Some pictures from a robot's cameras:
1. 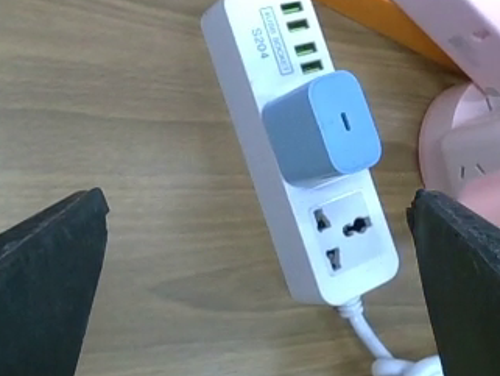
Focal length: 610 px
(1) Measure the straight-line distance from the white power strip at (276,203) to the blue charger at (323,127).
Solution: 2.4 inches
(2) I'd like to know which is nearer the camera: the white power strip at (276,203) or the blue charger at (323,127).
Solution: the blue charger
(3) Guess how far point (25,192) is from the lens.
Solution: 10.4 inches
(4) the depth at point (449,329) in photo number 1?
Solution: 5.0 inches
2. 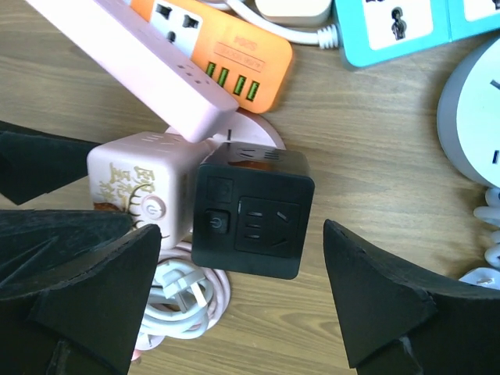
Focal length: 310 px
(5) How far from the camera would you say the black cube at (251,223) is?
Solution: 6.1 inches
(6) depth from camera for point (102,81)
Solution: 9.7 inches
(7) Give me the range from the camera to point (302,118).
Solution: 8.9 inches
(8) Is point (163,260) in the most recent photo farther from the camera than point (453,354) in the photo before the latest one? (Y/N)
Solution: Y
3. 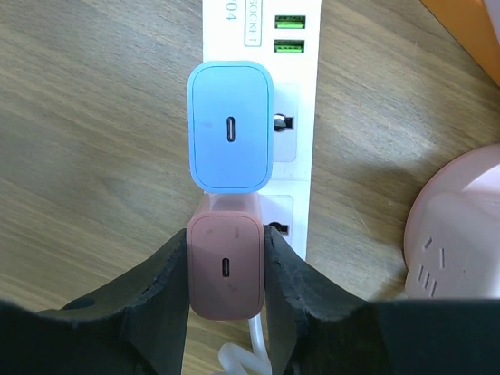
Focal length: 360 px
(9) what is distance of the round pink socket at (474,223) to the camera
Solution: 5.1 inches
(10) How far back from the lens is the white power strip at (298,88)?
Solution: 5.9 inches
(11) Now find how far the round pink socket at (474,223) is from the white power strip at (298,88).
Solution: 3.3 inches
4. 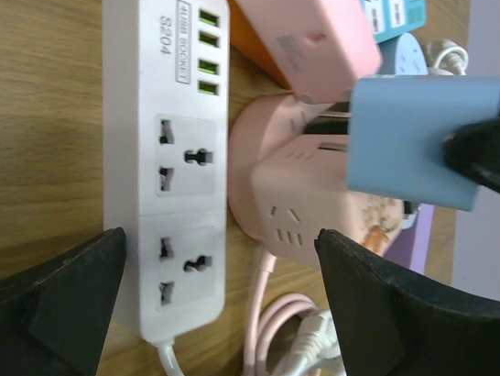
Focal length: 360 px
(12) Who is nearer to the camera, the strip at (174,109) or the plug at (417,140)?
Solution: the plug
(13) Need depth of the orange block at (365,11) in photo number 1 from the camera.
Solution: 13.2 inches
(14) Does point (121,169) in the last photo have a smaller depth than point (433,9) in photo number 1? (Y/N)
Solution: Y
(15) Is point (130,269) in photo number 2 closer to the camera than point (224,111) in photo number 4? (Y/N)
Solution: Y
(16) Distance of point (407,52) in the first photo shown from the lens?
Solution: 14.3 inches
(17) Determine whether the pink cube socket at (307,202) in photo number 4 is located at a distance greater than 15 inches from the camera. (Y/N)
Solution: N
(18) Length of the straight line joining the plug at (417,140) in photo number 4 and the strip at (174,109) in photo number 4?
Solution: 3.6 inches
